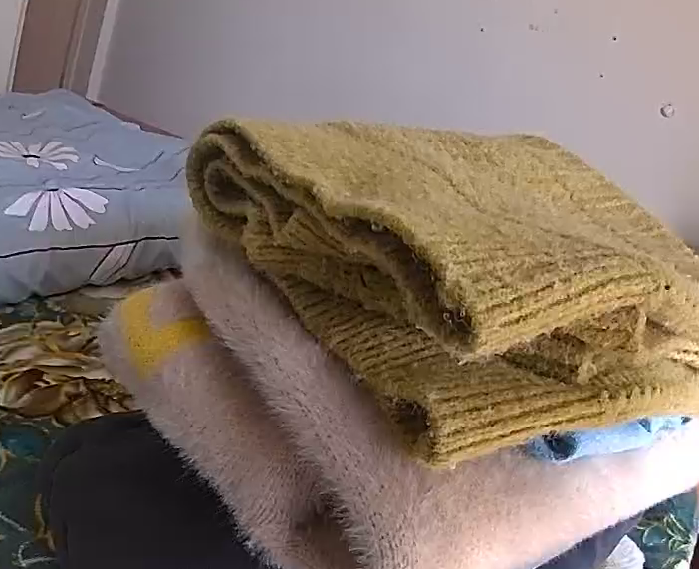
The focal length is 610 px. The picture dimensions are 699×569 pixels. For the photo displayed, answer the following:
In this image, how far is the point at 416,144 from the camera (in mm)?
284

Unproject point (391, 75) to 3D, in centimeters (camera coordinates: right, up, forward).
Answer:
(16.1, 77.1, 214.9)

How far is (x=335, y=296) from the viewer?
0.743 ft

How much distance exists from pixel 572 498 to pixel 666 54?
1.798 metres

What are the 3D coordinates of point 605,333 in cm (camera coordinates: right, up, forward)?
(8.3, -1.2, 18.6)

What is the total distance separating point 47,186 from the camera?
79.0cm

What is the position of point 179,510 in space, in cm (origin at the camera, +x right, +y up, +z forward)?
(-7.6, -10.0, 25.3)

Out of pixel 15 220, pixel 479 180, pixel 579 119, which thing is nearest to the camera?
pixel 479 180

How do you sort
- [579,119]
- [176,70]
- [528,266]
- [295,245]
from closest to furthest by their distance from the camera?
[528,266]
[295,245]
[579,119]
[176,70]

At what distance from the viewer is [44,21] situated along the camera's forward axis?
2968 millimetres

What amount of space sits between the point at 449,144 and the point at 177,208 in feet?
1.531

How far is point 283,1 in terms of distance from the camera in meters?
2.390

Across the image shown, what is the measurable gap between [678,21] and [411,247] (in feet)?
6.119

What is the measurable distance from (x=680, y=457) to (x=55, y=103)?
1414mm

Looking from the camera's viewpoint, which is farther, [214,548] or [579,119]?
[579,119]

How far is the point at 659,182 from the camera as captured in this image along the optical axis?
1646 millimetres

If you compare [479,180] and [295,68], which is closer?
[479,180]

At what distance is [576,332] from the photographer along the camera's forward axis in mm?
189

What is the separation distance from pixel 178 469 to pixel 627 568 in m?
0.399

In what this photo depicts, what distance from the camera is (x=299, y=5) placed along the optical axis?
233.9 cm

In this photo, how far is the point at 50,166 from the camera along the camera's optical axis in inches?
33.96

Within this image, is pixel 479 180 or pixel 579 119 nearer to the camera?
pixel 479 180

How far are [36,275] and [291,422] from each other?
465 millimetres
